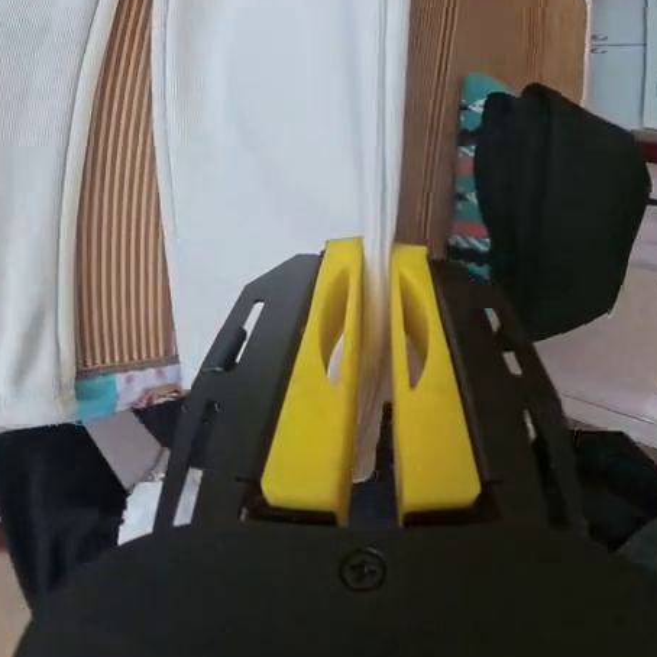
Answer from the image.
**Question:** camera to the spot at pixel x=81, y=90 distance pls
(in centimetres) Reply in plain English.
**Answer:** About 22.0 centimeters from the camera.

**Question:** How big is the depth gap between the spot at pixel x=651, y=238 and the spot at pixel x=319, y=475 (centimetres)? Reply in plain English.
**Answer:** The spot at pixel x=651, y=238 sits 154.0 centimeters further back.

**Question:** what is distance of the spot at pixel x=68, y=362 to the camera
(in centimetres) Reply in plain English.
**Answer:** The depth is 27.5 centimeters.

